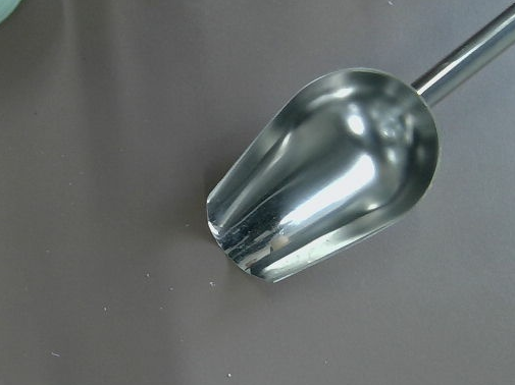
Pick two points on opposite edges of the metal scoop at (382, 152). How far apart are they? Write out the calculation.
True span ≈ 9.0 cm
Edge pixels: (341, 71), (410, 208)
Span in the image = √((410 − 341)² + (208 − 71)²) = 153 px
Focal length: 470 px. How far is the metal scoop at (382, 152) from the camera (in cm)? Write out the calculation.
Distance = focal length × true span ÷ span in the image = 470 × 9.0 ÷ 153 = 27.6 cm
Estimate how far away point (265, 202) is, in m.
0.303
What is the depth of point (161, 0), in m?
0.327
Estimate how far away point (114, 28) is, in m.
0.328
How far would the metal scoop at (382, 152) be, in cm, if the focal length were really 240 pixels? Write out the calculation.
Distance = focal length × true span ÷ span in the image = 240 × 9.0 ÷ 153 = 14.1 cm
